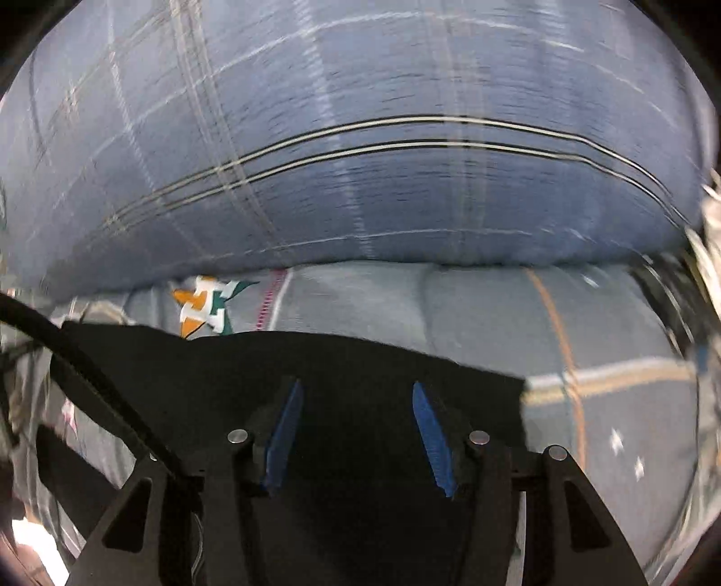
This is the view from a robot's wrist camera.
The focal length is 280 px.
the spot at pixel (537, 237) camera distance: 183 millimeters
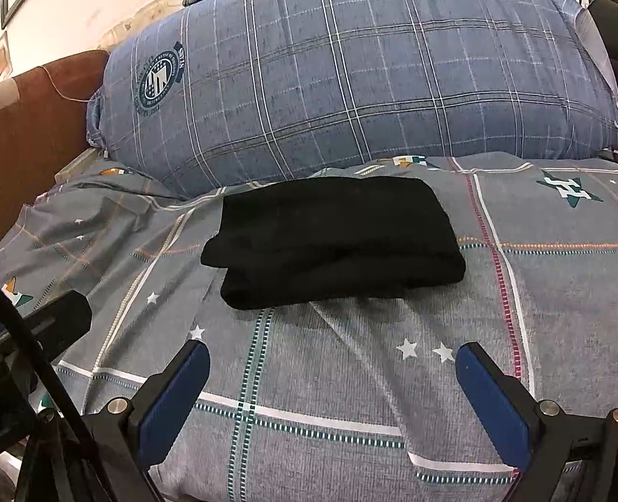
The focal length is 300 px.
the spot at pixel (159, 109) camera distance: 539 millimeters
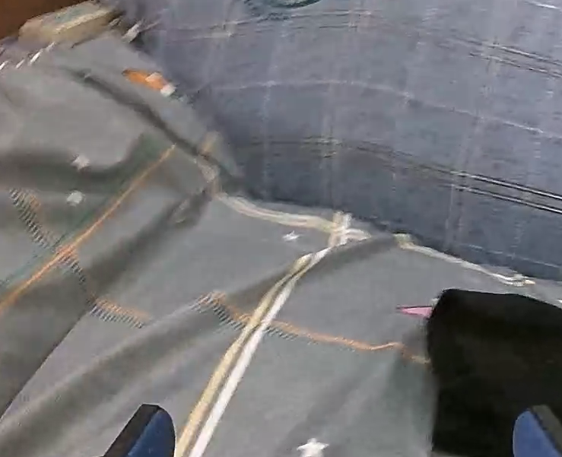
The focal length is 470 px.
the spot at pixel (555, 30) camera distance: 440 millimeters
